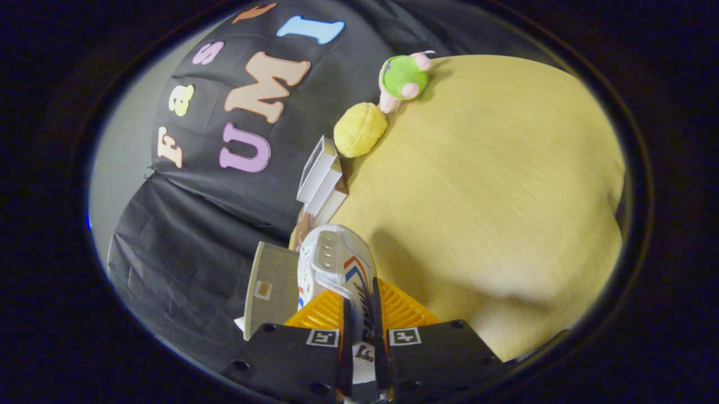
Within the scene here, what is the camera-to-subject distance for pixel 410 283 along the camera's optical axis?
0.205 metres

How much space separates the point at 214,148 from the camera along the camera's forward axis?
77.4 cm

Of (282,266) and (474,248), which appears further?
(282,266)

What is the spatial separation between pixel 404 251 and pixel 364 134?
1.053ft

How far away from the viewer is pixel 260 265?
31.8cm

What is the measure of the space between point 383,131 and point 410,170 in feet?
0.650

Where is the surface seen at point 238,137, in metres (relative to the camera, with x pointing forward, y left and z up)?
(0.765, 0.687, 0.453)

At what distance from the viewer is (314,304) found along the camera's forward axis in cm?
9.9

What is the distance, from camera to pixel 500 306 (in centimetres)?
10.2

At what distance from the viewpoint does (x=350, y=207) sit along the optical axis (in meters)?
0.444

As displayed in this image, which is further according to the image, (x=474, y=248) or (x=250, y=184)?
(x=250, y=184)

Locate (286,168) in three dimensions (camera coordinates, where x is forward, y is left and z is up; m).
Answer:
(0.963, 0.442, 0.269)

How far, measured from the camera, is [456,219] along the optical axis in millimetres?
186

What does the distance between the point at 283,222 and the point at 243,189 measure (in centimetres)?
38.5

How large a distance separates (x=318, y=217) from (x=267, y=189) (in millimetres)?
712

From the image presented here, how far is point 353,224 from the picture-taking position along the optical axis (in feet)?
1.315

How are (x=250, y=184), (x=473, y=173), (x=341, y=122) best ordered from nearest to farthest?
(x=473, y=173) → (x=341, y=122) → (x=250, y=184)
